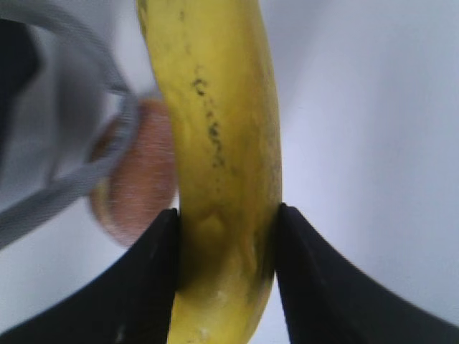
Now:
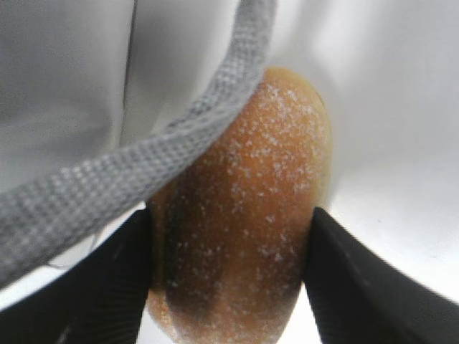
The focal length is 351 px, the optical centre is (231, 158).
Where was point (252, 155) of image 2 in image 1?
[148, 145]
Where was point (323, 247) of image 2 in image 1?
on the gripper
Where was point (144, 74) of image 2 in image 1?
[81, 99]
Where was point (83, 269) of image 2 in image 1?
on the gripper
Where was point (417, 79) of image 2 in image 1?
hidden
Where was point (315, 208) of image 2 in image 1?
on the gripper
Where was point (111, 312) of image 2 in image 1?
on the gripper
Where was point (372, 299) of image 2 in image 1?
on the gripper
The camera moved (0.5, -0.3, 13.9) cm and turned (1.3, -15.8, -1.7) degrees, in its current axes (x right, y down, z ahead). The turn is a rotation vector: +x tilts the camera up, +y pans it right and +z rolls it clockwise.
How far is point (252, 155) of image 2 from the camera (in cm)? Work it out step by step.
Match in image 1: (148, 145)
Lens distortion: small
Corrected for the turn = (148, 145) rotated by (-1.3, 15.8, 1.7) degrees = (247, 152)
Shift in x = 247 − 252 = -5 px, too small to triangulate
Depth ≈ 9.9 cm
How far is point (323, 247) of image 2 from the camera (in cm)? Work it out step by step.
Match in image 1: it moves with the camera, so can't triangulate
Depth ≈ 9.6 cm
